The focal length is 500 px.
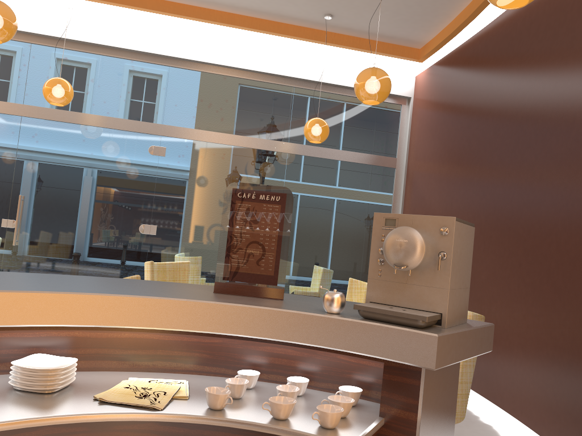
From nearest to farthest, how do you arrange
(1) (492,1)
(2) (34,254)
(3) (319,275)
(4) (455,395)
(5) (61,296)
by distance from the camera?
1. (5) (61,296)
2. (4) (455,395)
3. (1) (492,1)
4. (2) (34,254)
5. (3) (319,275)

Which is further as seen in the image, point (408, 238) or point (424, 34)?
point (424, 34)

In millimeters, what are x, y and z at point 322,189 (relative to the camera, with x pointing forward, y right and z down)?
(6785, 425, -379)

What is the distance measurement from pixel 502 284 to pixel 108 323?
3.83 metres

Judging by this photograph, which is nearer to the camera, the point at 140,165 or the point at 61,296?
the point at 61,296

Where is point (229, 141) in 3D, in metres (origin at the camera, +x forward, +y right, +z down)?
(6.54, -0.80, -0.99)

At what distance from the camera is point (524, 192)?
426 centimetres

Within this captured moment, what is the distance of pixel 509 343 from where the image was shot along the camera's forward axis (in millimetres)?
4249

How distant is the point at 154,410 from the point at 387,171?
598cm

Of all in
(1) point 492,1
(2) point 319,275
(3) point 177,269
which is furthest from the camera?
(2) point 319,275

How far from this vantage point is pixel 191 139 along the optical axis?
645cm

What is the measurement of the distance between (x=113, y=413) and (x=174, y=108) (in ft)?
18.2

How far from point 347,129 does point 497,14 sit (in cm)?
234

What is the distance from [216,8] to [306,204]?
8.75ft

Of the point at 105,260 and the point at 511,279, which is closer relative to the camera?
the point at 511,279

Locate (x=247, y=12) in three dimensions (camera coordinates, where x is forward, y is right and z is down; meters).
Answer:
(6.02, -0.52, -2.46)

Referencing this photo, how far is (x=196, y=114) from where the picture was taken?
21.3 ft

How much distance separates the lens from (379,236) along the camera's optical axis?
5.47 feet

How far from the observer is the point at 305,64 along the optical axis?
6.70 m

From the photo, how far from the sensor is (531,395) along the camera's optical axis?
3842mm

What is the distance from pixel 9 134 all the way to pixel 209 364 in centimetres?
548

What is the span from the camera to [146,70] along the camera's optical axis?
6.37 m

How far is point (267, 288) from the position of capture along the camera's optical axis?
6.05 ft
